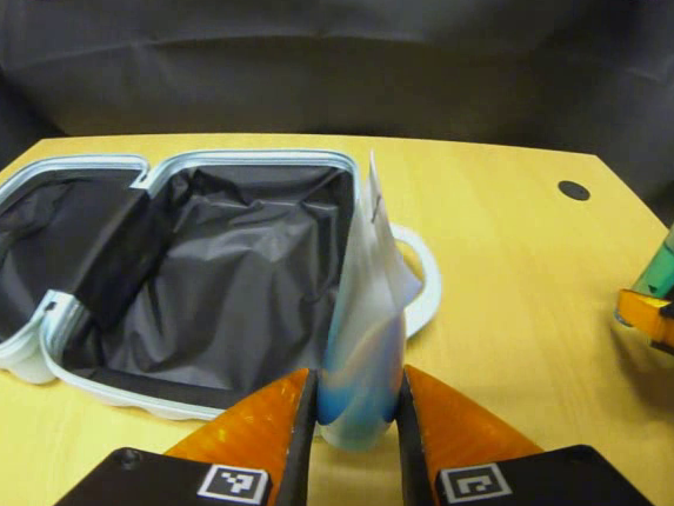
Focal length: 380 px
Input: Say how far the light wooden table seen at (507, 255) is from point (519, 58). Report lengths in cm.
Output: 36.0 cm
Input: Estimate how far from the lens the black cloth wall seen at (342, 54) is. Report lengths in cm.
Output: 46.9 cm
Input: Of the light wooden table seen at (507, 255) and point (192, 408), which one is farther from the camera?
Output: the light wooden table seen at (507, 255)
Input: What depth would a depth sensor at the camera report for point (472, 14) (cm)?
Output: 40.8 cm
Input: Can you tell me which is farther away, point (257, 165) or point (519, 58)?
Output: point (519, 58)
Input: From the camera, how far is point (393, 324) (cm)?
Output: 9.9 cm
